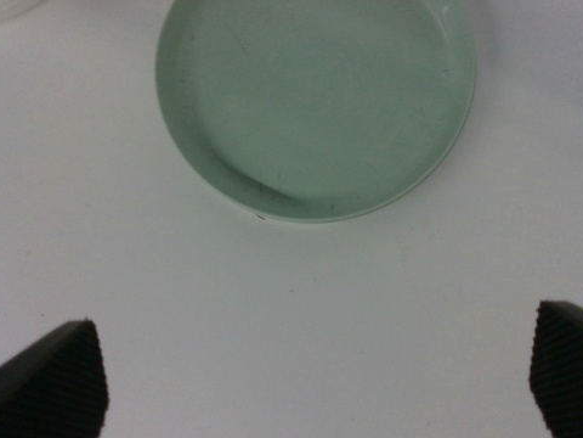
Q: how far behind the spot at pixel 54,414, depth-wise, is the spot at pixel 128,278?
A: 8.5 inches
Q: What depth would a depth sensor at the camera report for the spot at pixel 260,239?
A: 12.4 inches
Q: Tell me the distance from the viewpoint to the spot at pixel 253,150.
A: 12.8 inches
Q: Estimate depth: the spot at pixel 156,420.
A: 11.8 inches
Q: Along the viewing direction, how far away is the spot at pixel 188,344?
A: 12.0 inches
